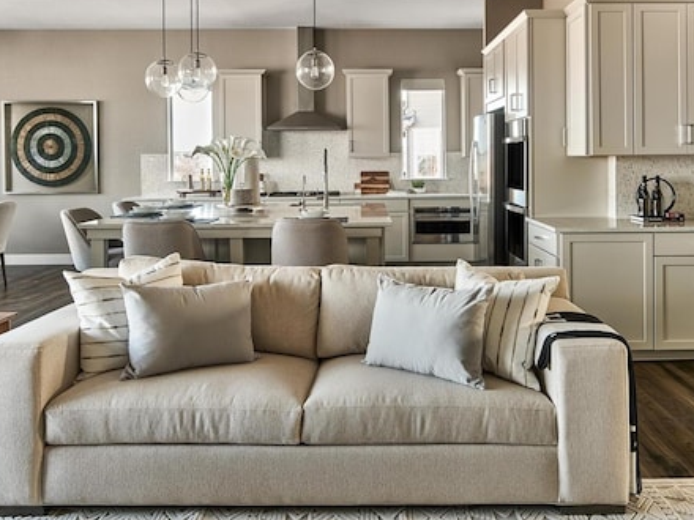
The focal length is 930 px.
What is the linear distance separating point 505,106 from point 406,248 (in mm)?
3123

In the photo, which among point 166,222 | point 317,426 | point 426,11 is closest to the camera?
point 317,426

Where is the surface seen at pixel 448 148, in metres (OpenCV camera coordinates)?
(1.18, -1.29, 10.76)

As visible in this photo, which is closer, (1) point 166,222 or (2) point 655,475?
(2) point 655,475

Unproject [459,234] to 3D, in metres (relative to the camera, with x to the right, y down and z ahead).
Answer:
(1.23, -0.28, 10.11)

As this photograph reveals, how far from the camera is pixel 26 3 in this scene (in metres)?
9.27

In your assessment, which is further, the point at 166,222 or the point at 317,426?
the point at 166,222

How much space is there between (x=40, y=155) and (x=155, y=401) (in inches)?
340

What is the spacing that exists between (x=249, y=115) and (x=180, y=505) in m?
7.87

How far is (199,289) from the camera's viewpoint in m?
3.53

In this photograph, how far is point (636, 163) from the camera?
6.16 meters

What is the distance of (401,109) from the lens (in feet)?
35.2

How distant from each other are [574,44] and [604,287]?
1.70m

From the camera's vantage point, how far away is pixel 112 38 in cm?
1082

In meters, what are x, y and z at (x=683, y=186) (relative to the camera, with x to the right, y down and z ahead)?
(2.24, -0.49, 6.14)

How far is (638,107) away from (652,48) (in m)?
0.38

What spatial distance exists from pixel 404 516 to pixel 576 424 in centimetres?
65

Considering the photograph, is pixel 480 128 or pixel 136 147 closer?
pixel 480 128

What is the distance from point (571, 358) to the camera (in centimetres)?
302

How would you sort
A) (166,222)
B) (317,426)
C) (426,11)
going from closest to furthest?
(317,426) → (166,222) → (426,11)

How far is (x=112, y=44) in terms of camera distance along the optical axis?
10819 millimetres

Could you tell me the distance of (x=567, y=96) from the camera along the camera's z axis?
637 centimetres

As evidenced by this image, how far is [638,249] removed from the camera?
18.0 ft
